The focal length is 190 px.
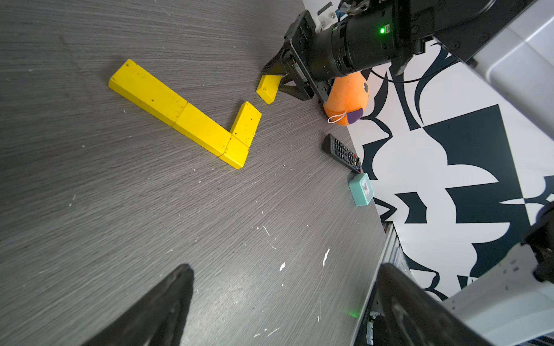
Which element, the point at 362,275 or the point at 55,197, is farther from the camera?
the point at 362,275

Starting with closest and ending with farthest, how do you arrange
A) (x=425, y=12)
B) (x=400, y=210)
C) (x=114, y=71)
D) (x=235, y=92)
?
(x=425, y=12) < (x=114, y=71) < (x=235, y=92) < (x=400, y=210)

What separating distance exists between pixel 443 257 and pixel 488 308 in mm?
421

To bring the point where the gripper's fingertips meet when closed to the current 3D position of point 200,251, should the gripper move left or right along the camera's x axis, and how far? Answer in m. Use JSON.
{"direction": "left", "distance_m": 0.088}

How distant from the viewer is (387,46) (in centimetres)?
19.6

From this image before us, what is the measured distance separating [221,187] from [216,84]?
134 mm

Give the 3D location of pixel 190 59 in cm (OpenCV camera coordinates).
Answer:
(-11.8, -12.9, 24.9)

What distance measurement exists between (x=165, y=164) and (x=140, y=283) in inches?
4.11

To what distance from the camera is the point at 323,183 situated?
0.407 metres

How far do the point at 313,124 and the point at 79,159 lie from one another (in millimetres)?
368

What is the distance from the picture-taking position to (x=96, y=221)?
159mm

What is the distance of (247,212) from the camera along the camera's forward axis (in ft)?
0.862

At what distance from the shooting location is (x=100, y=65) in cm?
18.2

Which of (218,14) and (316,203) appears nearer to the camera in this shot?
(218,14)

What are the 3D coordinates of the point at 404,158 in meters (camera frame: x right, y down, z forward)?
(0.343, -0.021, 0.544)

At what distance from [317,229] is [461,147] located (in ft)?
1.328

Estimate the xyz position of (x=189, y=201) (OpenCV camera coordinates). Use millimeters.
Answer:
(-102, 35, 212)

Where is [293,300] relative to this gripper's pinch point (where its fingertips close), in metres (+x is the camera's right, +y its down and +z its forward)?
(0.017, 0.135, 0.191)

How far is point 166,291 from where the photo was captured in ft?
0.255

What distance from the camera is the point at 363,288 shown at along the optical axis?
1.420 ft

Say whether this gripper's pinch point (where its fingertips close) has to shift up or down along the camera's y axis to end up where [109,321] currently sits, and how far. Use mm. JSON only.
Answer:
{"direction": "down", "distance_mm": 64}

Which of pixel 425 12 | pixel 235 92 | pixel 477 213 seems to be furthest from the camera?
pixel 477 213

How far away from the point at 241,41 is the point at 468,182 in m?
0.593

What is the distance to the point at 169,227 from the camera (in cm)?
19.4

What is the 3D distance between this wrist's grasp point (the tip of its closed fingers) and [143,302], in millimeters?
56

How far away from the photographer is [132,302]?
164mm
